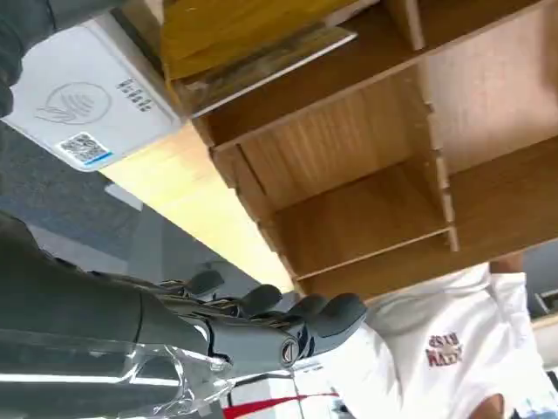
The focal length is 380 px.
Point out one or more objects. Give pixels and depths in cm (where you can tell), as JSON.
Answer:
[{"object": "white card reader", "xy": [90, 99], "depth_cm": 20.4}, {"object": "wooden box", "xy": [425, 175]}]

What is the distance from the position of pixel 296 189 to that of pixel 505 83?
0.140m

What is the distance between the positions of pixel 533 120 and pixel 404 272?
4.99 inches

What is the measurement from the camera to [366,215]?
24.9 centimetres

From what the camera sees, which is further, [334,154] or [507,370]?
[507,370]

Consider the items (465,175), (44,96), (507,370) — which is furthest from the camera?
(507,370)

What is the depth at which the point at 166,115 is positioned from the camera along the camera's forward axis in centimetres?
22.8

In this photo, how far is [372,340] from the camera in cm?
78.6

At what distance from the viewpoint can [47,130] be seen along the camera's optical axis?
213 millimetres

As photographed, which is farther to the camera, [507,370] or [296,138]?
[507,370]

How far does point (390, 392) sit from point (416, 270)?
619 millimetres

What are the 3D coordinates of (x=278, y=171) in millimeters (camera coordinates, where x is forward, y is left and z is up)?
(251, 1, 25)

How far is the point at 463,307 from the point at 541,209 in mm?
665

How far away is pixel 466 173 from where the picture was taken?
0.267 m

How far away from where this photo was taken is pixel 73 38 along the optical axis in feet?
0.562

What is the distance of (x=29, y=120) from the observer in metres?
0.203

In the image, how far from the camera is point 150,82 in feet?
0.678

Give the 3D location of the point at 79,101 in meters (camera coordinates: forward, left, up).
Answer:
(0.203, 0.111, 0.060)
